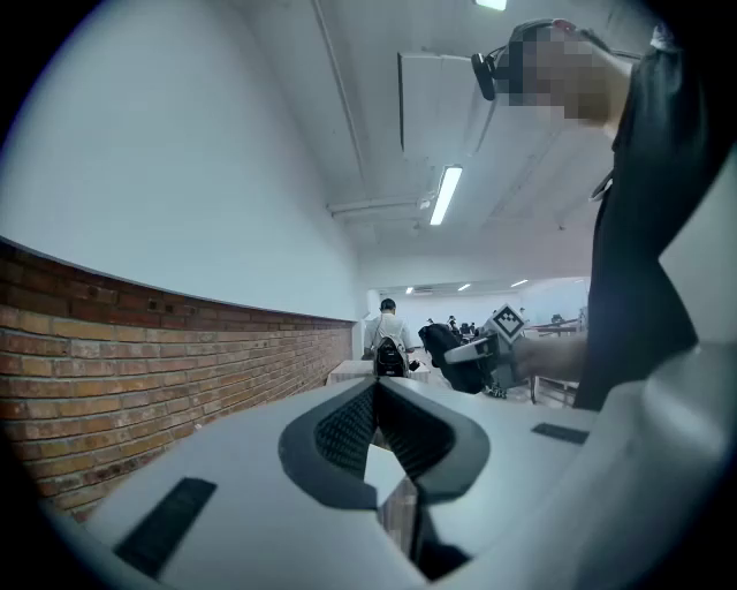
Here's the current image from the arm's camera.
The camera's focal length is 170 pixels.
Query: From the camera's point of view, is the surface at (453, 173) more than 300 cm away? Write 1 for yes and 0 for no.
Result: 0
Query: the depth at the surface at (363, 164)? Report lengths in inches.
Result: 72.4 in from the camera.
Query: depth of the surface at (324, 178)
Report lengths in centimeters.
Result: Looks like 195.0 cm.
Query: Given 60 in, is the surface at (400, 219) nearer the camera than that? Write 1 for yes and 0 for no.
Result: 0
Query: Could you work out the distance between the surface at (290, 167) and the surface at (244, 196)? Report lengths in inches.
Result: 26.4 in
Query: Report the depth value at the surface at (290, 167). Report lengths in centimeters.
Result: The depth is 117.8 cm.
